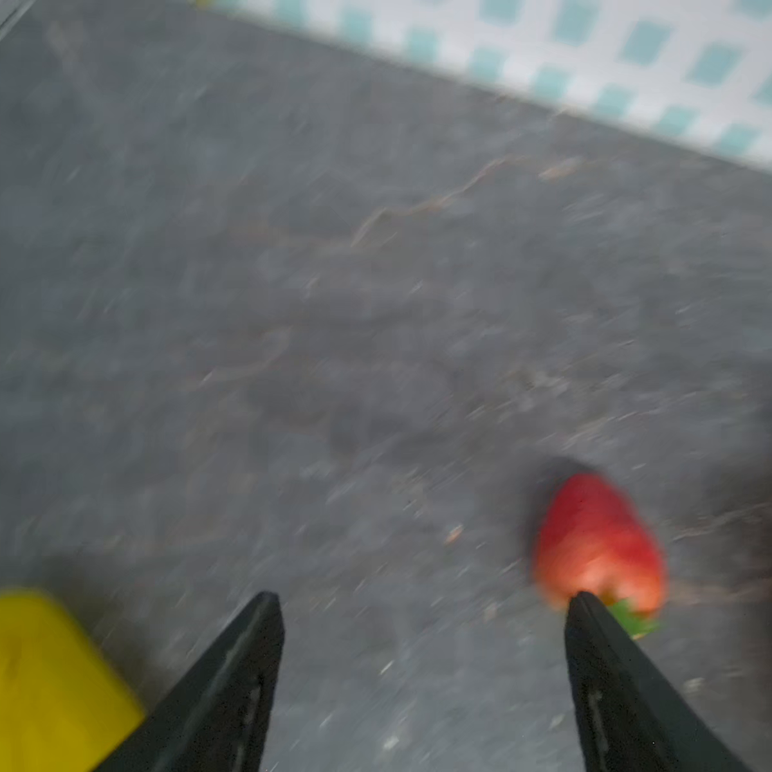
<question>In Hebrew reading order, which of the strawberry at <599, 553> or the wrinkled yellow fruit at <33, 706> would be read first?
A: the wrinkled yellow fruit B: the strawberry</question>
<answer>B</answer>
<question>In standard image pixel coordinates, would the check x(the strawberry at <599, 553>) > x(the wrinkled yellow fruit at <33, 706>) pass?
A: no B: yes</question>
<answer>B</answer>
